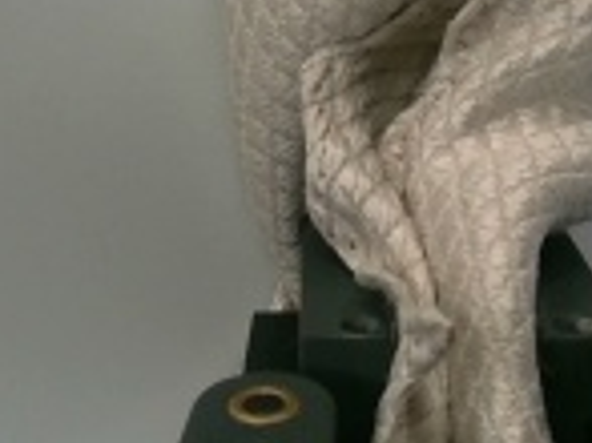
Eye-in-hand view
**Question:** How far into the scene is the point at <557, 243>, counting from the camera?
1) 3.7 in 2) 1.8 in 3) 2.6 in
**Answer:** 1) 3.7 in

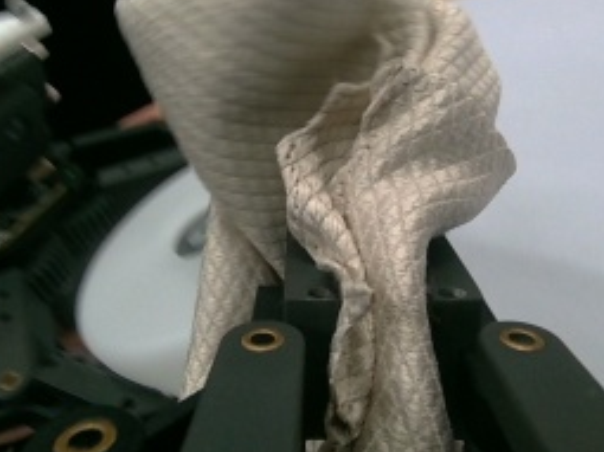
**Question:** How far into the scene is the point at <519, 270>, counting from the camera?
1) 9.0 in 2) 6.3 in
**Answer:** 1) 9.0 in

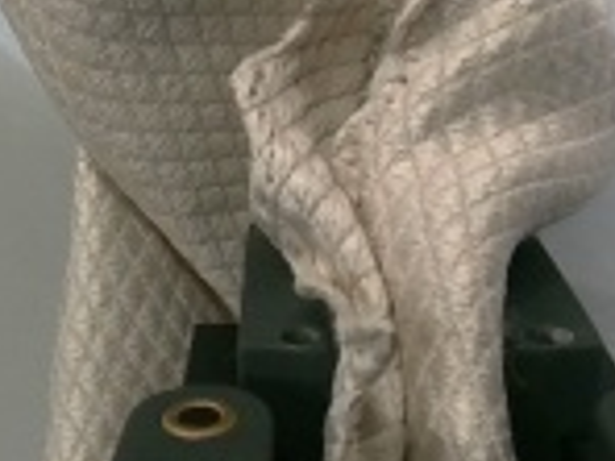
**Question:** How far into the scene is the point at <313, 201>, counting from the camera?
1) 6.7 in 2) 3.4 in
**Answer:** 2) 3.4 in

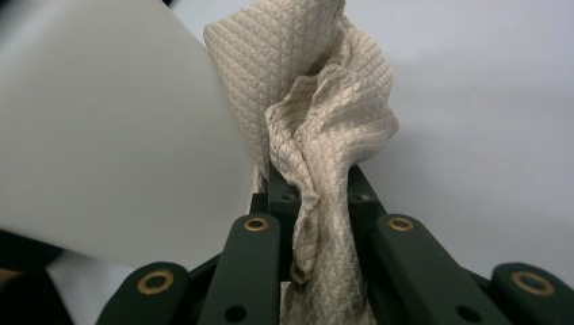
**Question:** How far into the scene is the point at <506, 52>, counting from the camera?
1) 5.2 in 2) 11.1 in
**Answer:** 1) 5.2 in

